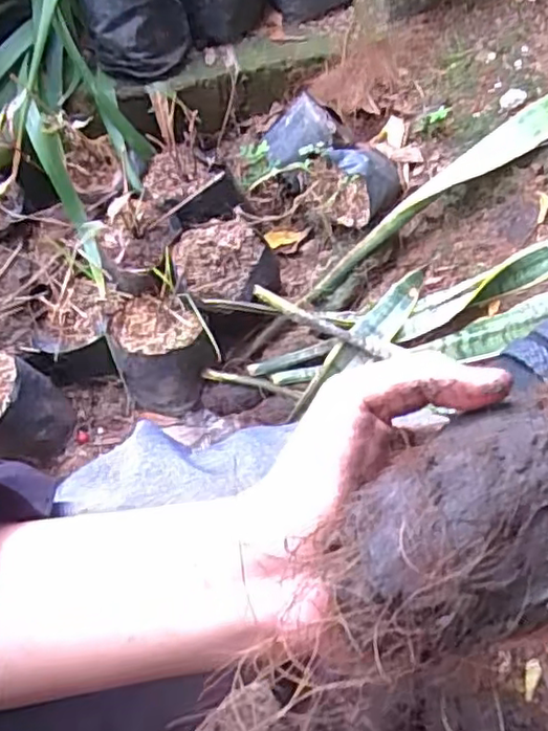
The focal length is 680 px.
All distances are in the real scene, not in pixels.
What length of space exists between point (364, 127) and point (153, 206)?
290 millimetres

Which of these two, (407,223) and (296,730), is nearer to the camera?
(296,730)

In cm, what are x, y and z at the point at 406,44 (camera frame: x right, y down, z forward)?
(17.2, -41.8, 84.4)

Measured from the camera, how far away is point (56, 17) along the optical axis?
810 millimetres

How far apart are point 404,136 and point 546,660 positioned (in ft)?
1.950

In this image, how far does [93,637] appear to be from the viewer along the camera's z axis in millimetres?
230

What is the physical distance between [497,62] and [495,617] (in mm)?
795

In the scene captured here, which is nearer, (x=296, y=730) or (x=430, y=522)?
(x=430, y=522)

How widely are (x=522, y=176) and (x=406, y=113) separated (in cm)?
18.9

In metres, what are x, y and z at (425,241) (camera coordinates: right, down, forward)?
(0.183, -0.151, 0.803)

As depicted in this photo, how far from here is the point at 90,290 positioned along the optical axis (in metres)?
0.832

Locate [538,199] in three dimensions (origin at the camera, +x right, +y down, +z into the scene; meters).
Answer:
(0.296, -0.187, 0.741)

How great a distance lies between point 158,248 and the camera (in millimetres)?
807

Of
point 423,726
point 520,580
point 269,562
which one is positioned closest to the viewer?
point 520,580

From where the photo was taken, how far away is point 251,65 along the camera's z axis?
2.966 feet

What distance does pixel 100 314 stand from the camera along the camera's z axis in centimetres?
82.1

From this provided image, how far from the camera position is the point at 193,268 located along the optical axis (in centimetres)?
78.4

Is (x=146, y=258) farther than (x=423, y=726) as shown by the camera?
Yes

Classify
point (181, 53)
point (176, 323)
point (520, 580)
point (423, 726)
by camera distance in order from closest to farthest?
1. point (520, 580)
2. point (423, 726)
3. point (176, 323)
4. point (181, 53)

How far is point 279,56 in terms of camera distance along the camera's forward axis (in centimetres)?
89.3

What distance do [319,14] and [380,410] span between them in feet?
2.886

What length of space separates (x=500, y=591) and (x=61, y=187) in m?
0.804

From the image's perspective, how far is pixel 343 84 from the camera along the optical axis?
0.868 m
